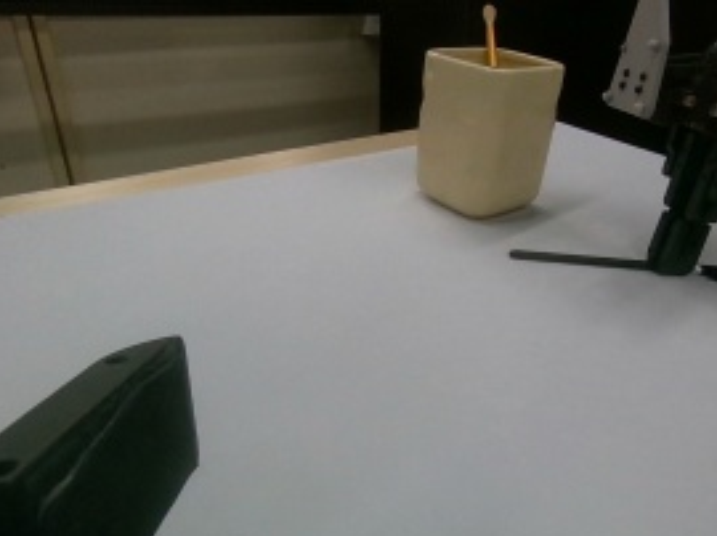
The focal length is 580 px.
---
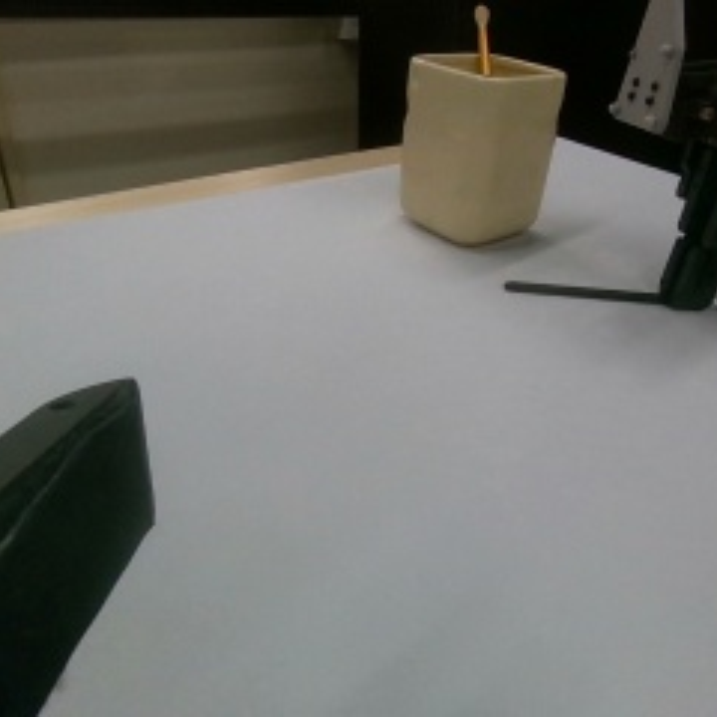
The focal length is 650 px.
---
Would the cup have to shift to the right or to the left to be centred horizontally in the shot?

left

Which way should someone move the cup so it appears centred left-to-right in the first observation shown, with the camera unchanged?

left

